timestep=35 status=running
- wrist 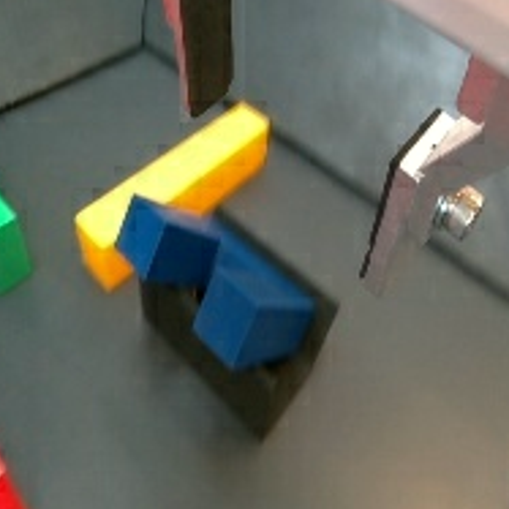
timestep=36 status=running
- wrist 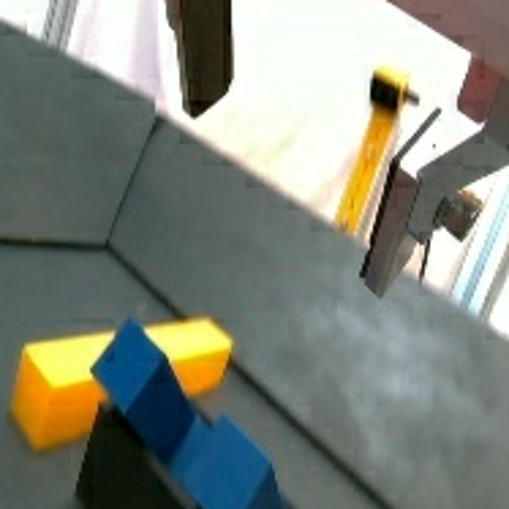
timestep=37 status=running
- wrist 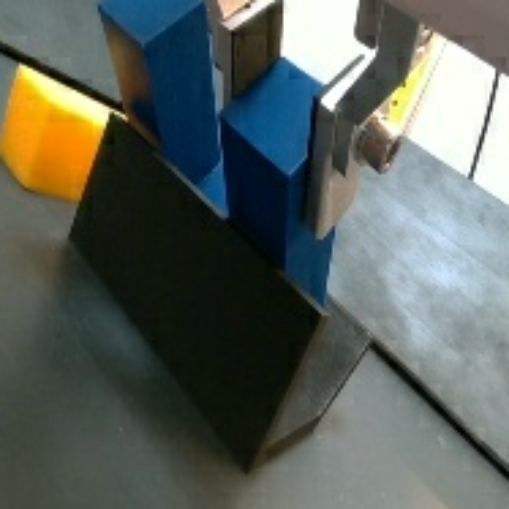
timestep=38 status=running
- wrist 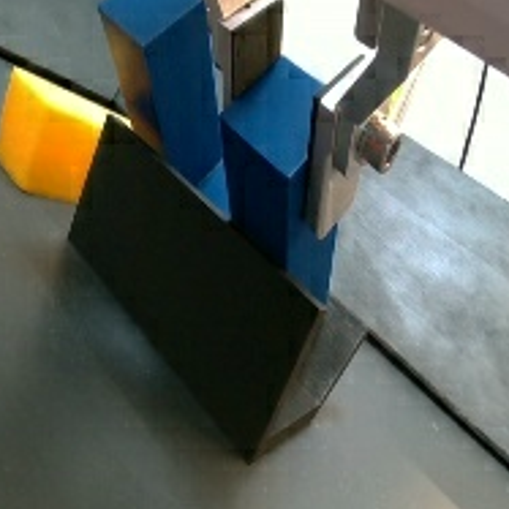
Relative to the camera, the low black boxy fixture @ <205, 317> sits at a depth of 0.160 m.
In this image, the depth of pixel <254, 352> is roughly 0.149 m.
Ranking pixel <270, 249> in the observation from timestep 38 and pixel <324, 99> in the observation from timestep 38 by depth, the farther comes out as pixel <270, 249> in the observation from timestep 38.
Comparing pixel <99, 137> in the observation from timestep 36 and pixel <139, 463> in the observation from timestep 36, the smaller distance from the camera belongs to pixel <139, 463> in the observation from timestep 36.
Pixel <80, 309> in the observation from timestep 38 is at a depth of 0.163 m.
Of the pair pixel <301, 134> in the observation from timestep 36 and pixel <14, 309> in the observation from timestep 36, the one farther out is pixel <301, 134> in the observation from timestep 36.
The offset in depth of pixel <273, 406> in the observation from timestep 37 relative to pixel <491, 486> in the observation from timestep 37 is -0.131 m.
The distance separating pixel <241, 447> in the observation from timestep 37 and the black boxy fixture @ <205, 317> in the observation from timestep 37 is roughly 0.037 m.
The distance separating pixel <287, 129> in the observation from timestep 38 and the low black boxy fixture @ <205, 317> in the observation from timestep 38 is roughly 0.062 m.
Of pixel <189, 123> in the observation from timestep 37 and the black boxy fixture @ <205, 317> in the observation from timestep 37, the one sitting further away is pixel <189, 123> in the observation from timestep 37.
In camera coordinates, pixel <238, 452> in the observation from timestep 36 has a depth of 0.191 m.
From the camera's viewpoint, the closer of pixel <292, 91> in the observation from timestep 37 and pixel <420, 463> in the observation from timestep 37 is pixel <292, 91> in the observation from timestep 37.
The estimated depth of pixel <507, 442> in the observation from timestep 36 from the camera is 0.403 m.
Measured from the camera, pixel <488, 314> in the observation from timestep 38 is 0.363 m away.
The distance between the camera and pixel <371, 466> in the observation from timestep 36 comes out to 0.405 m.
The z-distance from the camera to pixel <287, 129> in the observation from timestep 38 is 0.131 m.
